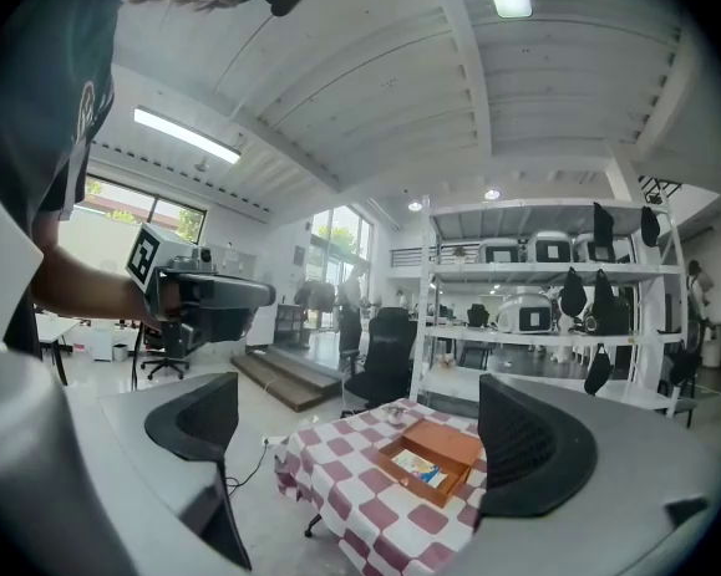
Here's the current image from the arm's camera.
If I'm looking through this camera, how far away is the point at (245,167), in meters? Roughly 2.166 m from the viewpoint.
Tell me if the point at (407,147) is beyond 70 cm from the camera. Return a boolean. true
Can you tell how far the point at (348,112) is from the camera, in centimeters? About 141.4 cm from the camera.
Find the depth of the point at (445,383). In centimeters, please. That's 116.0 cm.
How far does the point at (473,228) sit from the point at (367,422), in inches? I'd say 63.7 in.
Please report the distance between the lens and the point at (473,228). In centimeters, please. That's 144.5 cm.
